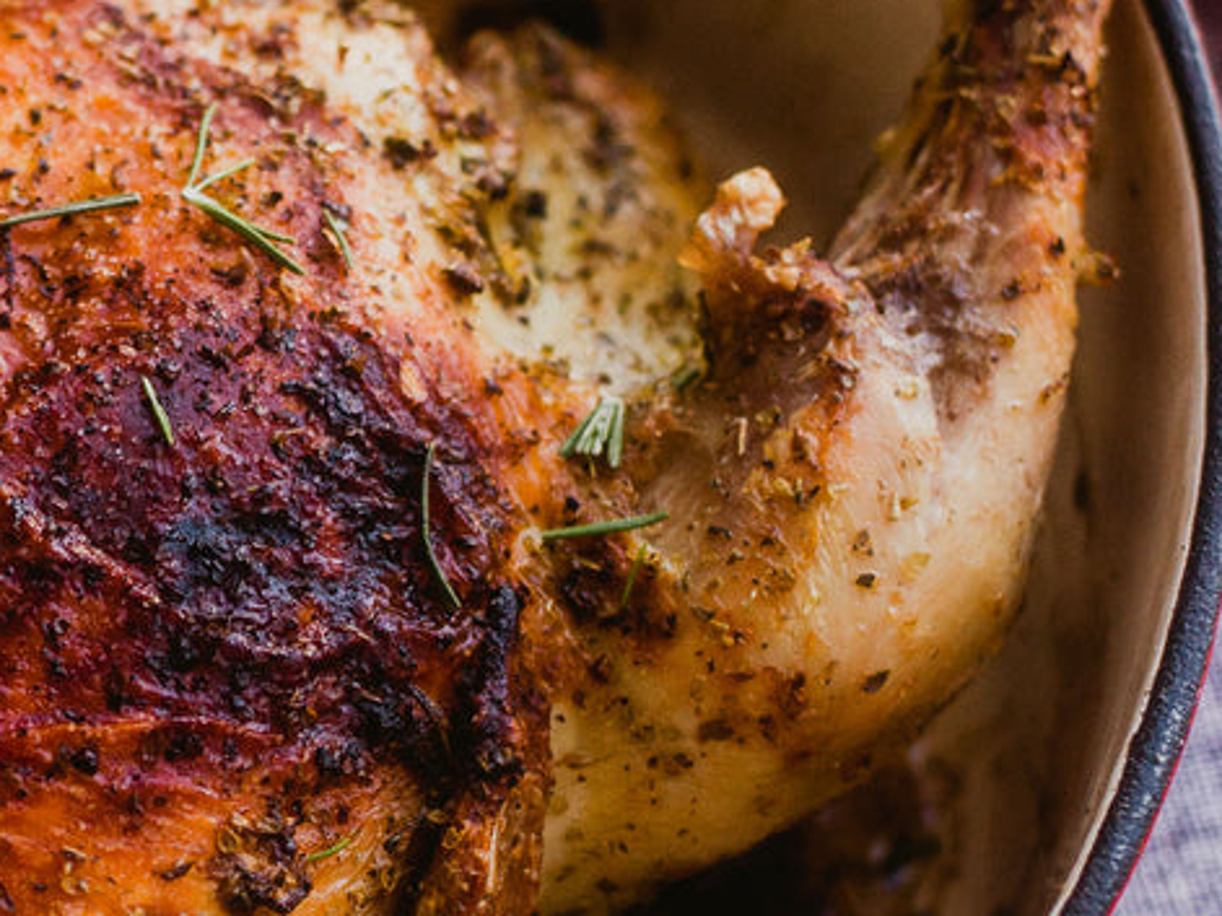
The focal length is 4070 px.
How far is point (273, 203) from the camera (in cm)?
43.9
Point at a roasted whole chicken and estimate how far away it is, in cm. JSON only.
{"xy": [47, 533], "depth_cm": 41.4}
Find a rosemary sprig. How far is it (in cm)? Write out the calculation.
Pixel: (429, 530)
Endpoints: (424, 447), (450, 608)
Span in the image = √((450 − 424)² + (608 − 447)²) = 163 px
Real span ≈ 1.7 cm
Distance = focal length × real span ÷ span in the image = 4070 × 1.7 ÷ 163 = 42.4 cm
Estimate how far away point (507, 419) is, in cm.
43.8
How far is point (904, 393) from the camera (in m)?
0.443
